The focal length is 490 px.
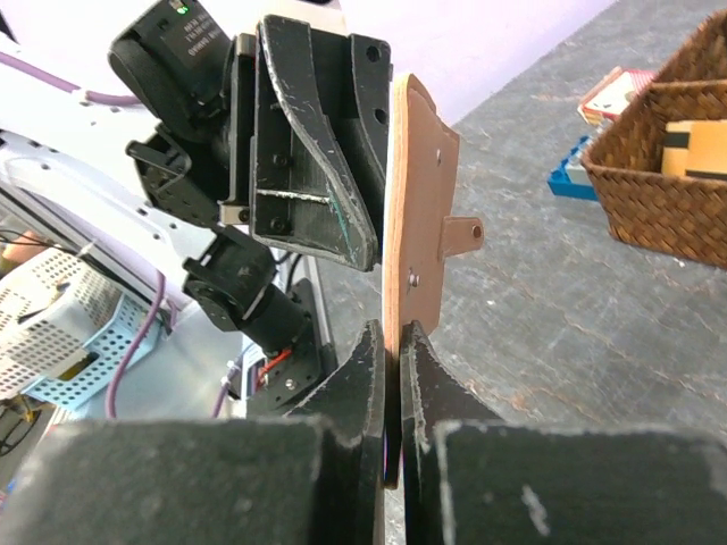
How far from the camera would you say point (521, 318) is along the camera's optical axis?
15.35 inches

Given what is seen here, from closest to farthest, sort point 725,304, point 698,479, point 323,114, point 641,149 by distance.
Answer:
point 698,479, point 323,114, point 725,304, point 641,149

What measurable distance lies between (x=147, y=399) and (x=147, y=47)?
574mm

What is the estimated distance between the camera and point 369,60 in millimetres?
235

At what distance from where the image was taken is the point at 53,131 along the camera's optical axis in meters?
0.383

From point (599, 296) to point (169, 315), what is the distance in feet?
2.360

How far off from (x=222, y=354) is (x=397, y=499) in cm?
62.4

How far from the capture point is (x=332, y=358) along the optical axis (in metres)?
0.511

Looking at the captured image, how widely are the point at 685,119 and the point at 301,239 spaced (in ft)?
1.051

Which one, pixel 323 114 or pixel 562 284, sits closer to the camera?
pixel 323 114

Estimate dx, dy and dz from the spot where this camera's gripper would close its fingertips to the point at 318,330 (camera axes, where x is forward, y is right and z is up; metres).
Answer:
(0.413, -0.059, -0.049)

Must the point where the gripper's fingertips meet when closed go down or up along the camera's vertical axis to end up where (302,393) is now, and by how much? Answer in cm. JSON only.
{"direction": "down", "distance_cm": 10.3}

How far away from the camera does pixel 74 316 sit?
0.760m

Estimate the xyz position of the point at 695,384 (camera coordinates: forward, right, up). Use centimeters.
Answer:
(27.3, 19.6, -6.6)

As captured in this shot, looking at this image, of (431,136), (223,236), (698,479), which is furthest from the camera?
(223,236)

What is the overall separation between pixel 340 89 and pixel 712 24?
337mm

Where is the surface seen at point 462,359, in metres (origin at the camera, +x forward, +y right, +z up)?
(0.400, 0.083, -0.072)

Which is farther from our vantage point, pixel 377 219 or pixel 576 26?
pixel 576 26

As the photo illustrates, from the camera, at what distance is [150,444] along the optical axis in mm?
34

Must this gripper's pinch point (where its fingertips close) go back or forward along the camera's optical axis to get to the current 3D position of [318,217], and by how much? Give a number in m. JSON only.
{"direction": "forward", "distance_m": 0.060}

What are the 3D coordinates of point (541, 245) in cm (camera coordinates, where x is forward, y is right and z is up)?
(43.3, 16.1, 2.4)

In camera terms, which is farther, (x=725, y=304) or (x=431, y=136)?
(x=725, y=304)

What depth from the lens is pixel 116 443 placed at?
0.034 meters

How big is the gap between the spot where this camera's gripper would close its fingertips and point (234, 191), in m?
0.130

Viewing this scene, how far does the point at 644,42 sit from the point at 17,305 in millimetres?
1098

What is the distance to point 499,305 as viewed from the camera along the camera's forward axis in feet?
1.361

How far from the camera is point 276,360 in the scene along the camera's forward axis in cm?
55.7
